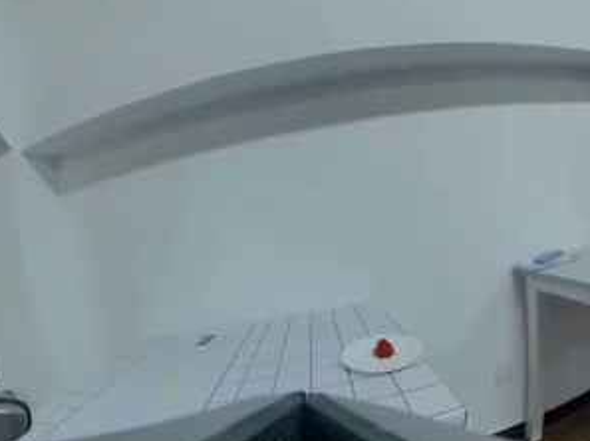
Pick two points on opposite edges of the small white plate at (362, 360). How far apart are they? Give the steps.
Real span ≈ 15.3 cm
Edge pixels: (340, 354), (422, 354)
Apparent span = 422 − 340 = 82 px
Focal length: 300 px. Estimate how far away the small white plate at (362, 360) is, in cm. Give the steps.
Depth = focal length × real span / apparent span = 300 × 15.3 / 82 = 56.0 cm
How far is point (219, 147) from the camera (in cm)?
90.0
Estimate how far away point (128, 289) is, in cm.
92.9
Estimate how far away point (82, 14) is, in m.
0.708
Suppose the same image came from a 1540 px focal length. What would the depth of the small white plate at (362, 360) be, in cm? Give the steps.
Depth = focal length × real span / apparent span = 1540 × 15.3 / 82 = 287.3 cm
